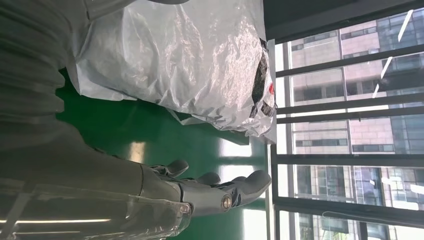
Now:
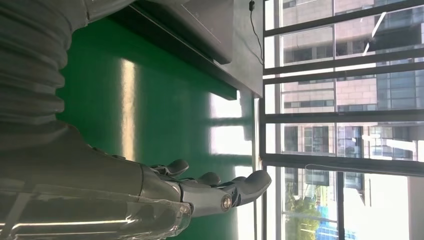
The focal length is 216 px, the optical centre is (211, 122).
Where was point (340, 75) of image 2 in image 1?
[353, 116]
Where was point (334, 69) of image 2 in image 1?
[346, 110]
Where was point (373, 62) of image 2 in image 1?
[385, 104]
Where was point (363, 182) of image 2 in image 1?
[387, 231]
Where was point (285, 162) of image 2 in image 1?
[299, 207]
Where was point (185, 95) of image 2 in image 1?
[195, 145]
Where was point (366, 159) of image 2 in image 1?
[389, 208]
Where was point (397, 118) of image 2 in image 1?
[418, 161]
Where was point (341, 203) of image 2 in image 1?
out of view
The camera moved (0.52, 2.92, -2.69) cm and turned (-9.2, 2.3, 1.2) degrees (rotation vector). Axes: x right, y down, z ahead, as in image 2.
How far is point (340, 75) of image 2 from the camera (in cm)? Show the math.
Match in image 1: (353, 116)
Lens distortion: small
Corrected for the turn = (353, 116) rotated by (9.2, -2.3, -1.2) degrees = (343, 79)
Shift in y = 79 − 75 = 4 px, too small to triangulate
Depth ≈ 216.7 cm
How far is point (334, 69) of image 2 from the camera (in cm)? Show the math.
Match in image 1: (346, 110)
Lens distortion: small
Corrected for the turn = (346, 110) rotated by (9.2, -2.3, -1.2) degrees = (336, 73)
Shift in y = 73 − 69 = 4 px, too small to triangulate
Depth ≈ 217.2 cm
